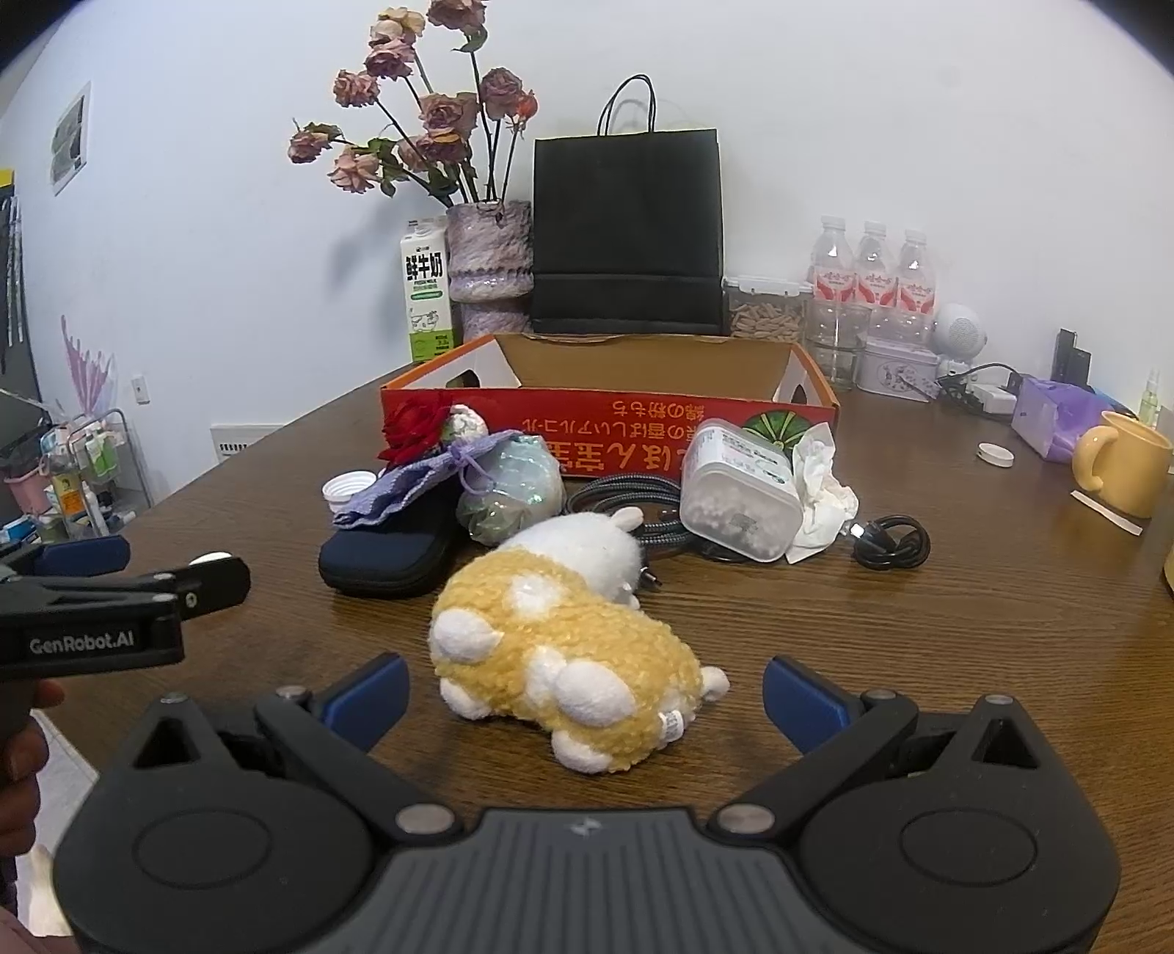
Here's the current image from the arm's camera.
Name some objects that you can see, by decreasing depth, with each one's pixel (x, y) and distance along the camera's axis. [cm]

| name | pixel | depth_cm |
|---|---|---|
| milk carton | [424, 253] | 72.8 |
| flower vase | [490, 245] | 67.5 |
| clear plastic container | [757, 307] | 63.0 |
| black paper bag | [628, 229] | 62.8 |
| clear plastic water bottle | [910, 322] | 61.7 |
| clear plastic water bottle | [876, 283] | 61.4 |
| clear plastic container | [836, 337] | 60.9 |
| clear plastic water bottle | [836, 326] | 60.8 |
| red cardboard box | [602, 406] | 35.0 |
| red fabric rose | [413, 428] | 33.0 |
| crumpled white tissue | [828, 505] | 30.2 |
| clear plastic container | [739, 494] | 27.4 |
| yellow white plush toy | [547, 627] | 18.1 |

